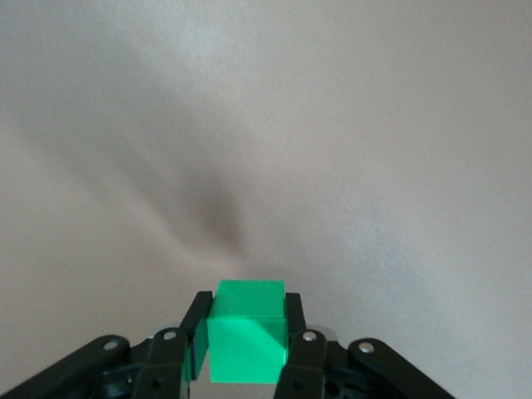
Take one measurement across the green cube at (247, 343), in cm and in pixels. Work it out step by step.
True size ~ 4.7 cm
Edge pixels: (247, 280), (247, 382)
Apparent size = 382 - 280 = 102 px
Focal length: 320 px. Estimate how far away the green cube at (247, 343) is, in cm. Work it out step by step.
Depth = focal length * true size / apparent size = 320 * 4.7 / 102 = 14.7 cm
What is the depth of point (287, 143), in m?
0.21
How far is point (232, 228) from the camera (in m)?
0.22
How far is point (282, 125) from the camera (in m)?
0.21
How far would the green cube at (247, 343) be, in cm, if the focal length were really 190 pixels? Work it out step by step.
Depth = focal length * true size / apparent size = 190 * 4.7 / 102 = 8.8 cm
